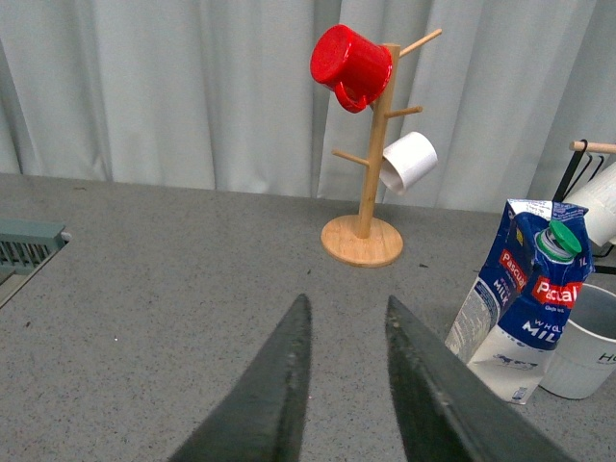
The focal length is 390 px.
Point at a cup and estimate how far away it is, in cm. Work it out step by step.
Location: (349, 64)
Edge pixels: (313, 50), (384, 88)
Span in pixels = √((384 - 313)² + (88 - 50)²) = 81 px
True span ≈ 9.3 cm
Depth = focal length × true span / span in pixels = 390 × 9.3 / 81 = 44.8 cm
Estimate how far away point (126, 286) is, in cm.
50.9
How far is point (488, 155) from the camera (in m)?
0.676
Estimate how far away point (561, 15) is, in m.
0.547
